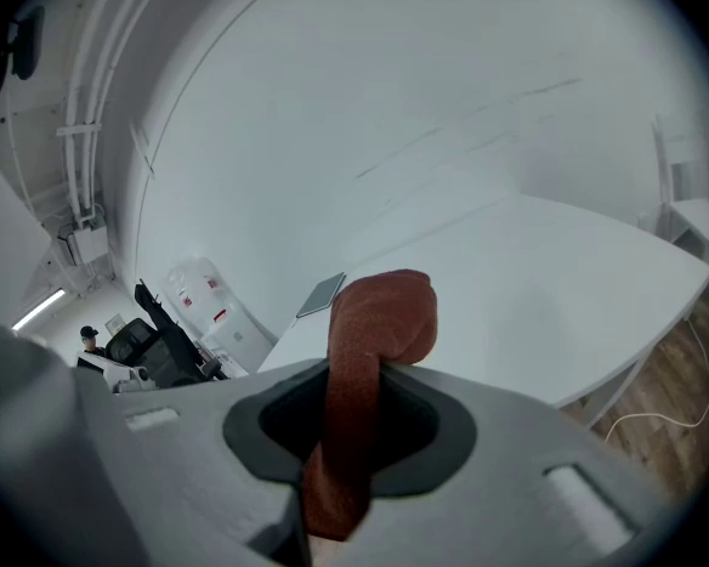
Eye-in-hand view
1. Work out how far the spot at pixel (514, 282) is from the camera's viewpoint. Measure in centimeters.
27.6 cm
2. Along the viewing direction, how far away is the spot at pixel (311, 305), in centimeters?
69.3 cm
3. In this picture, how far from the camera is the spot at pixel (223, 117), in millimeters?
587 mm
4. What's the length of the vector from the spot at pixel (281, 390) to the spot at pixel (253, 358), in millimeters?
1405 mm
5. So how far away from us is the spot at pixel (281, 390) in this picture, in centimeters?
6.7 cm
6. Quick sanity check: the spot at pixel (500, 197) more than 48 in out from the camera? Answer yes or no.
no
